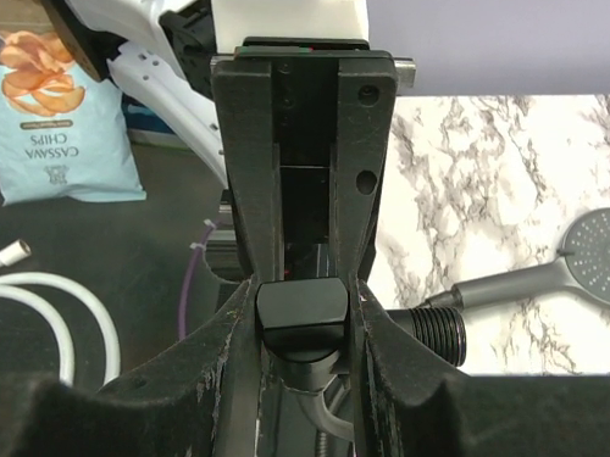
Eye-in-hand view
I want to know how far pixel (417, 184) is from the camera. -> 0.610 metres.
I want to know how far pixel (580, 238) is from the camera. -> 0.515 metres.
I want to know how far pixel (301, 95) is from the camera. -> 0.187 metres.
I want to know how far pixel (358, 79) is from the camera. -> 0.169 metres.
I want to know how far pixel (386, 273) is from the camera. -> 0.553 metres.
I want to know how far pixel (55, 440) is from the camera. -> 0.041 metres.
